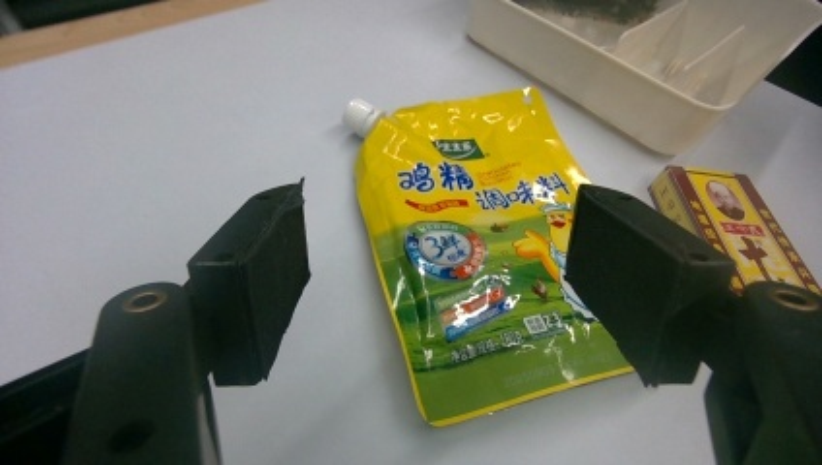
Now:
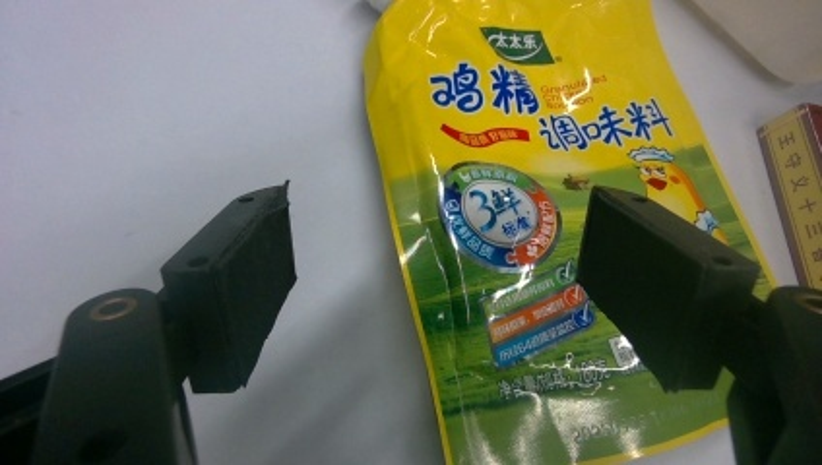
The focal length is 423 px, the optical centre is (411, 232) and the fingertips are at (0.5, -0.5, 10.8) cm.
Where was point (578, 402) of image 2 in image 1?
[504, 359]
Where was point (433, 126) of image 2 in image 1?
[400, 202]
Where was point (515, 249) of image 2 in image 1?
[456, 268]
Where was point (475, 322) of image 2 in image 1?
[432, 314]
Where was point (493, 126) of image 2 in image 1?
[442, 199]
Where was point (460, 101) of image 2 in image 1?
[418, 186]
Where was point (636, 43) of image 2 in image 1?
[542, 140]
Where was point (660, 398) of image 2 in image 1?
[561, 353]
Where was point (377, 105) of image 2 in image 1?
[363, 192]
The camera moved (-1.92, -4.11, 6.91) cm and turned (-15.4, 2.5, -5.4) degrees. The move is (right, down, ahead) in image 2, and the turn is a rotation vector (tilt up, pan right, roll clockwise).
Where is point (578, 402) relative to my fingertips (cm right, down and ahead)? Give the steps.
Match in image 1: (504, 359)
Lens distortion: small
With the camera's turn undone = (504, 359) rotated by (15.4, -2.5, 5.4) degrees = (475, 248)
Parallax in y = 248 - 402 = -154 px
Pixels from centre = 248 - 232 = 16 px
Depth = (focal length * move down - pixels from centre * move ahead) / parallax = (423 * (-4.11) - 16 * 6.91) / (-154) = (-1738.53 - 110.56) / (-154) = -1849.09 / (-154) = 12.0 cm
Right of the camera = (x - centre x) * depth / focal length = (578 - 411) * 12.0 / 423 = 4.7 cm
Down from the camera = (y - centre y) * depth / focal length = (402 - 232) * 12.0 / 423 = 4.8 cm
From the fingertips = (right, down, depth) - fingertips = (4.7, 4.8, 12.0) - (0.5, -0.5, 10.8) = (4.2, 5.3, 1.2) cm
Between the fingers? no
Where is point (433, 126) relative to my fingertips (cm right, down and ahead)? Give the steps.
Match in image 1: (400, 202)
Lens distortion: small
With the camera's turn undone = (400, 202) rotated by (15.4, -2.5, 5.4) degrees = (389, 81)
Parallax in y = 81 - 126 = -45 px
Pixels from centre = 81 - 232 = -151 px
Depth = (focal length * move down - pixels from centre * move ahead) / parallax = (423 * (-4.11) - (-151) * 6.91) / (-45) = (-1738.53 - (-1043.41)) / (-45) = -695.12 / (-45) = 15.4 cm
Right of the camera = (x - centre x) * depth / focal length = (433 - 411) * 15.4 / 423 = 0.8 cm
Down from the camera = (y - centre y) * depth / focal length = (126 - 232) * 15.4 / 423 = -3.9 cm
From the fingertips = (right, down, depth) - fingertips = (0.8, -3.9, 15.4) - (0.5, -0.5, 10.8) = (0.3, -3.4, 4.6) cm
Between the fingers? no
